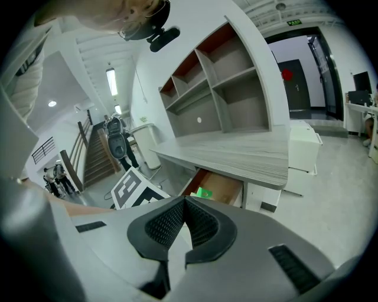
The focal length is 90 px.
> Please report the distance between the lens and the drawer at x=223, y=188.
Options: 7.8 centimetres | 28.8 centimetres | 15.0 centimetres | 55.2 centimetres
28.8 centimetres
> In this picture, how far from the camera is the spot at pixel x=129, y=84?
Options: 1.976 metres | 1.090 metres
1.976 metres
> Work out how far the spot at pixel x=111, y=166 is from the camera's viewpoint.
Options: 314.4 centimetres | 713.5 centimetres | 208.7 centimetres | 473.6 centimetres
208.7 centimetres
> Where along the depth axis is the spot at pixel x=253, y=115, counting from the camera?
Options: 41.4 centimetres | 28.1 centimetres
41.4 centimetres
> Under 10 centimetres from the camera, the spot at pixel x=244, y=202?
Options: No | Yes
No
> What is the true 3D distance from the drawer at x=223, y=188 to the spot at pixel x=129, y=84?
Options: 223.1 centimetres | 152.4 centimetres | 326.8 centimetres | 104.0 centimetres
326.8 centimetres
